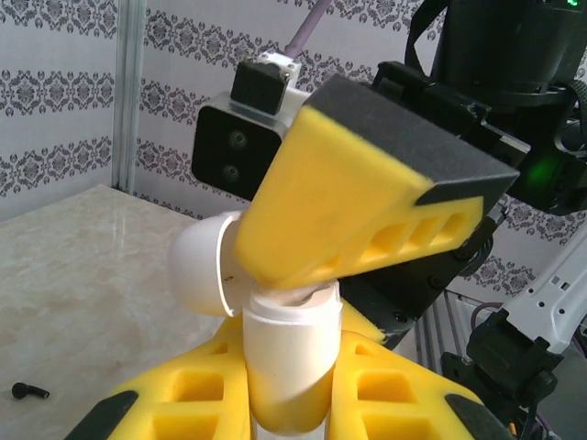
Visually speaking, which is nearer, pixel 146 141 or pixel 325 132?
pixel 325 132

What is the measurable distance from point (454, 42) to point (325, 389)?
0.166 m

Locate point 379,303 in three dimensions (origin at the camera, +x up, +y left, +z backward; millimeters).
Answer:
(-33, -37, -146)

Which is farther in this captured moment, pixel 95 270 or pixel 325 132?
pixel 95 270

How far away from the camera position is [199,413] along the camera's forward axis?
59 millimetres

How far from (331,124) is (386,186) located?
0.054 feet

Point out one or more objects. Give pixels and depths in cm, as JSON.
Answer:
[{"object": "white charging case", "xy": [284, 362], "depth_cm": 6.9}]

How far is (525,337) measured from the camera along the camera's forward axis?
391 mm

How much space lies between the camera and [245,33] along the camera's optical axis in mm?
680

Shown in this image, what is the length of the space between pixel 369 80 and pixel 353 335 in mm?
647

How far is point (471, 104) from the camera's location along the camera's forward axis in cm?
11.7

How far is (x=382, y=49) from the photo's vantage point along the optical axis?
62.6 centimetres

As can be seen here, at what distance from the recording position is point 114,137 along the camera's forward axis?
80.4 cm

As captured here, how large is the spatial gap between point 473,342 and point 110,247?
22.00 inches

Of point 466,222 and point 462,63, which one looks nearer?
point 466,222

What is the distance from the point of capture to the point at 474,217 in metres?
0.091

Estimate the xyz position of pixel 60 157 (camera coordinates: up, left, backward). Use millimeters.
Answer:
(126, 435, -687)

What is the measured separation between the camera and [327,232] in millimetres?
70
